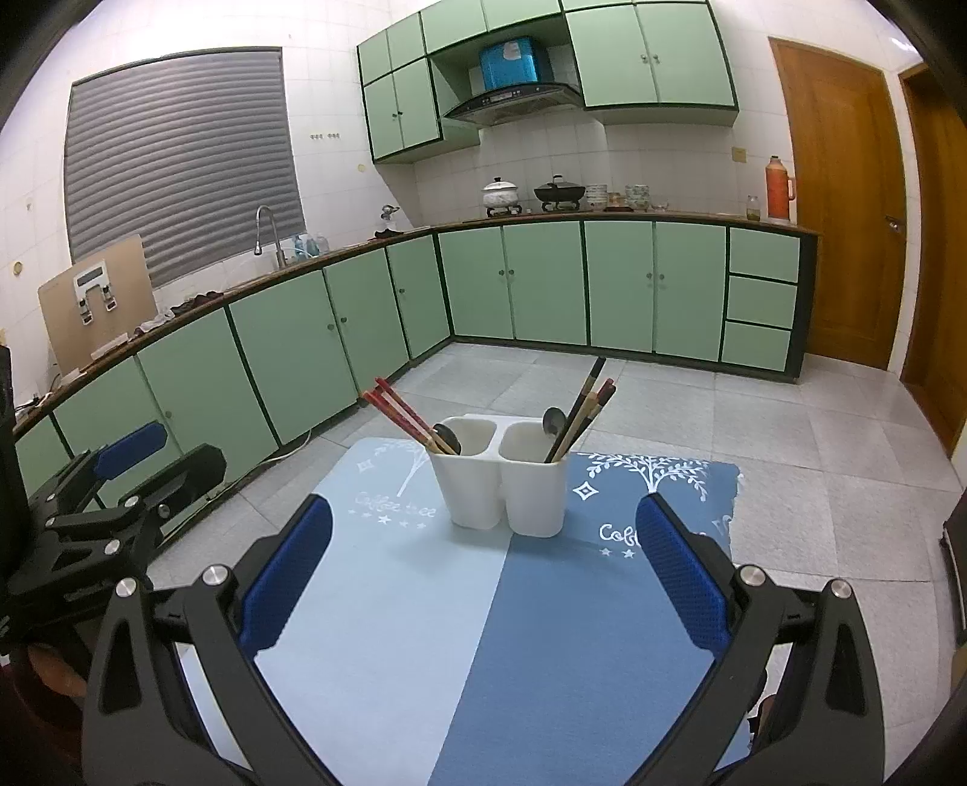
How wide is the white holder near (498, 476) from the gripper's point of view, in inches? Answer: It measures about 6in.
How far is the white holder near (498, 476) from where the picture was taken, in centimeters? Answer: The depth is 38cm.
